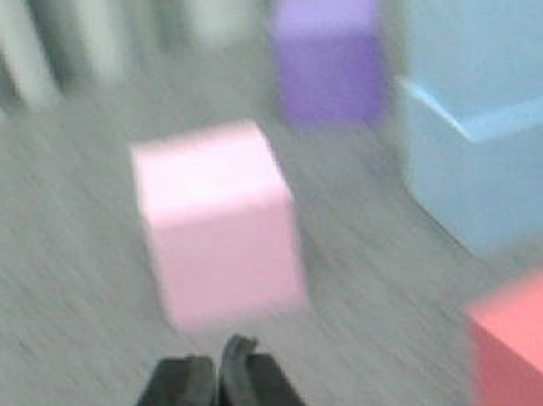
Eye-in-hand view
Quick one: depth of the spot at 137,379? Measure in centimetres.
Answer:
37.9 centimetres.
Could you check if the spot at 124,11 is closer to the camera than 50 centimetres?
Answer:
No.
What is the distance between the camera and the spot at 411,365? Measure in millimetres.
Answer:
363 millimetres.
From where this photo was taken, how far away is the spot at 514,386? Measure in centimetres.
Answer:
28.7 centimetres.
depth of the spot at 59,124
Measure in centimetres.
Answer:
59.2 centimetres.
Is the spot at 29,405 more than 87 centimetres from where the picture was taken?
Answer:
No.
